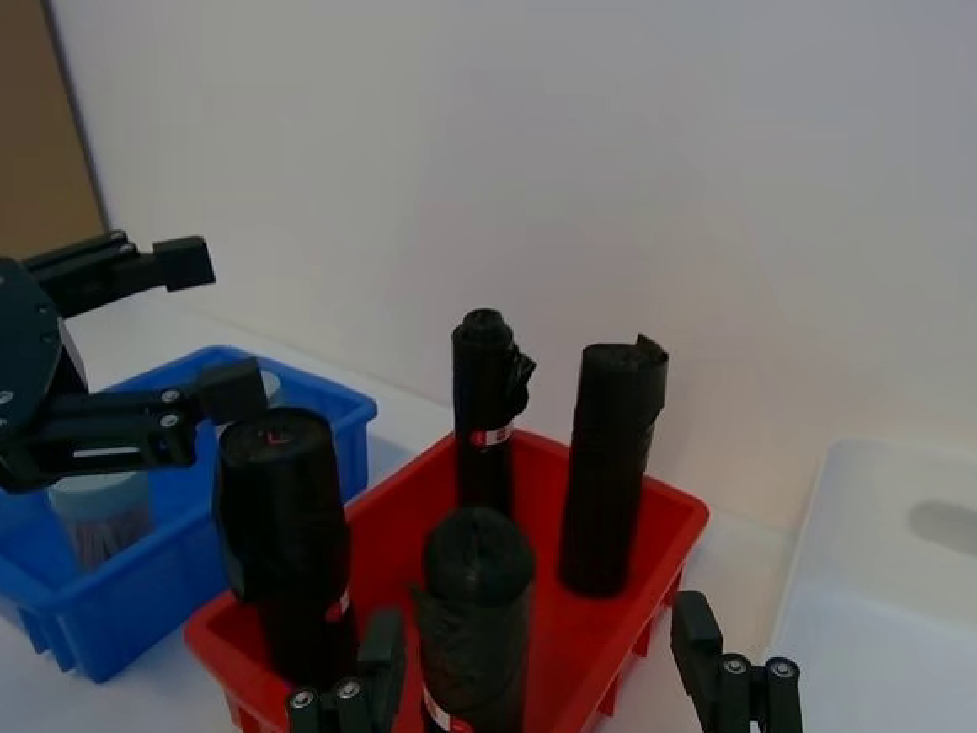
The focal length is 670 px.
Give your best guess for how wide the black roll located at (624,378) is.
The black roll located at (624,378) is approximately 4.1cm in width.

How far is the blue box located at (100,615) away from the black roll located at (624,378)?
The blue box located at (100,615) and the black roll located at (624,378) sit about 29.8cm from each other.

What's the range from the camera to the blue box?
The blue box is at a depth of 33.9cm.

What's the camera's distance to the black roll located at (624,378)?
The black roll located at (624,378) has a depth from the camera of 34.9cm.

